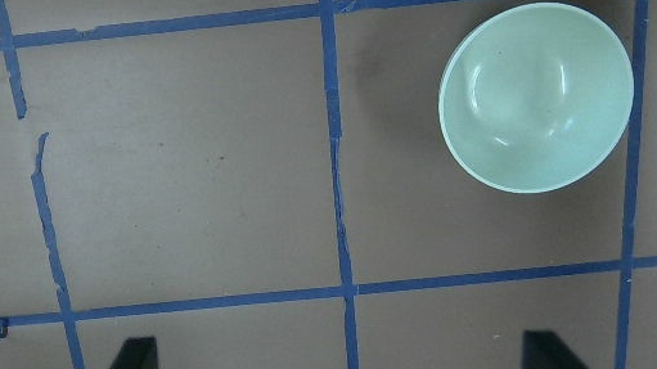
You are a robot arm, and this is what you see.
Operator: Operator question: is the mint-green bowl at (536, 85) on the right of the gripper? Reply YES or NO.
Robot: YES
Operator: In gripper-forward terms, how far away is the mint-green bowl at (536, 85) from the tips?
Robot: The mint-green bowl at (536, 85): 31.1 cm.
